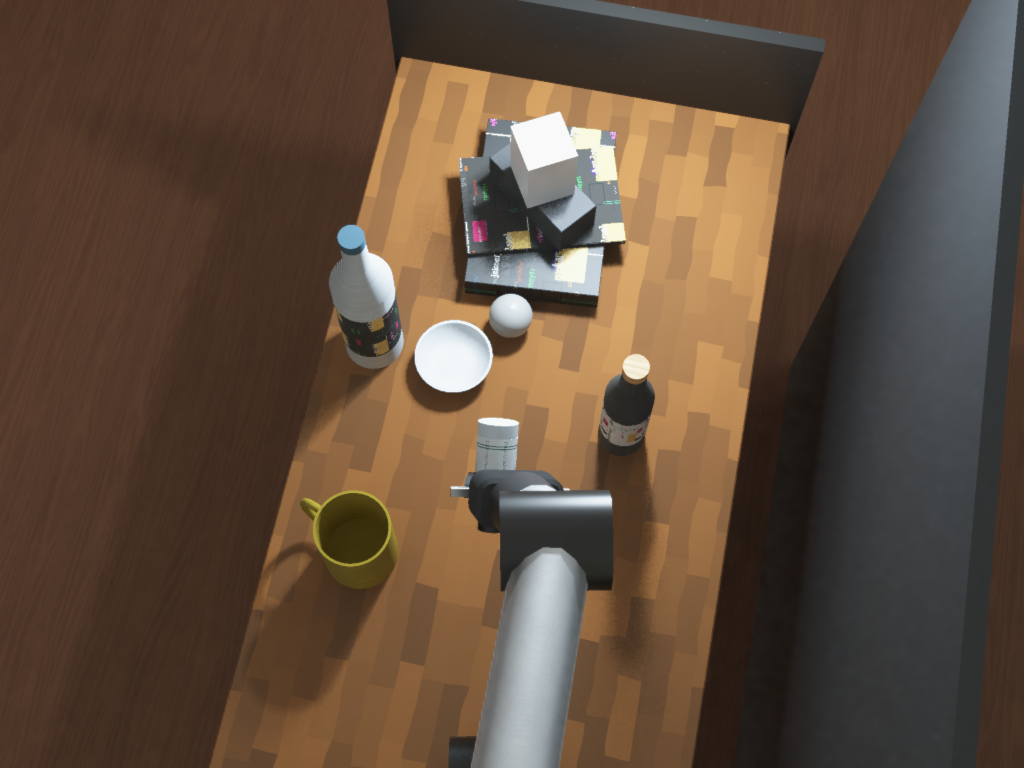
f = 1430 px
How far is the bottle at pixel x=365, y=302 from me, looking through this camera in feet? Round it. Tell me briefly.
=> 5ft.
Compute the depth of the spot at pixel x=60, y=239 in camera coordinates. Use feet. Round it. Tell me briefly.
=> I'd estimate 10ft.
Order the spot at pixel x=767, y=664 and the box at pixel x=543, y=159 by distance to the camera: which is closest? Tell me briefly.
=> Closer: the box at pixel x=543, y=159
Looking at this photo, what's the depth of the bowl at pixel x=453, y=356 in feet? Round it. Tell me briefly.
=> 6ft, roughly.
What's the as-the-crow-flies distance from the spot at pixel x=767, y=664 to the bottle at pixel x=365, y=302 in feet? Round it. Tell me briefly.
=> 3ft
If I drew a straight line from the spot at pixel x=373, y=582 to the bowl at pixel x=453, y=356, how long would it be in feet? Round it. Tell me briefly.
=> Best guess: 1ft.
